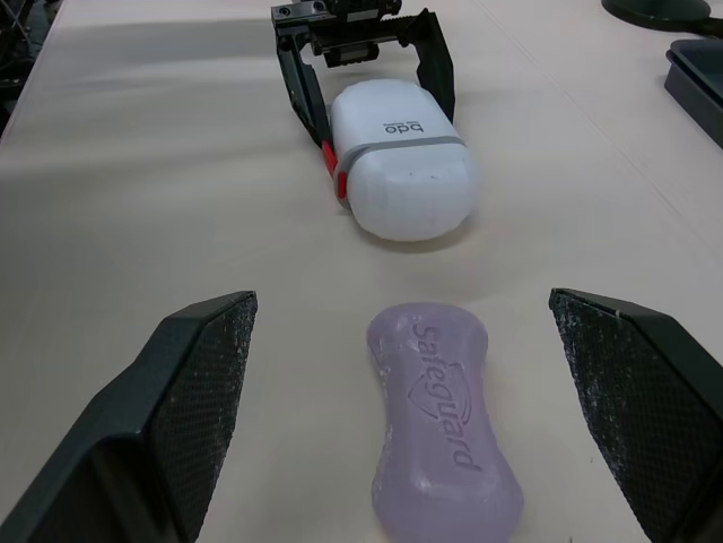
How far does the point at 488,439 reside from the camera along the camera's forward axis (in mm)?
152

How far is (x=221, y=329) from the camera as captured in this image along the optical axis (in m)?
0.08

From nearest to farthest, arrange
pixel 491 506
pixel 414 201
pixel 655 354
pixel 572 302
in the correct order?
pixel 655 354, pixel 572 302, pixel 491 506, pixel 414 201

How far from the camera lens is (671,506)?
0.07m

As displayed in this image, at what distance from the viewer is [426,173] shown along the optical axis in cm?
22.2

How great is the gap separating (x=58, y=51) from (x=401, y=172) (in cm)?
37.2

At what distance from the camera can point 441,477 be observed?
142 millimetres

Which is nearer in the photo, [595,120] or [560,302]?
[560,302]

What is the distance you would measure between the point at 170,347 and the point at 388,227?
0.17 metres

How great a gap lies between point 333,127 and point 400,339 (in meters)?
0.15

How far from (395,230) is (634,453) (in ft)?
0.55

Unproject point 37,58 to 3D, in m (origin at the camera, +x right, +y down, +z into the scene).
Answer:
(-0.290, -0.191, 0.389)

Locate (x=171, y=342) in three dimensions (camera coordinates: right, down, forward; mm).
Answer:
(-30, 11, 68)

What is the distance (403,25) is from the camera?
28.9 cm

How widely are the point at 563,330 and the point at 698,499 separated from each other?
43 mm

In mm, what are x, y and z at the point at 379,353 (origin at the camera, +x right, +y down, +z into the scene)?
(6, 33, 181)

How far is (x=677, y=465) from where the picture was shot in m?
0.06

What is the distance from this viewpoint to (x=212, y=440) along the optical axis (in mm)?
74

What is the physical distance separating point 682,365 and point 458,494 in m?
0.10

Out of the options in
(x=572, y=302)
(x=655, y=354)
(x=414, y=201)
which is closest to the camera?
(x=655, y=354)

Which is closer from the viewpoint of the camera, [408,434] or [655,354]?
[655,354]

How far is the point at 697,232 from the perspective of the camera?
0.28 metres

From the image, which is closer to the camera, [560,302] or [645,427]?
[645,427]
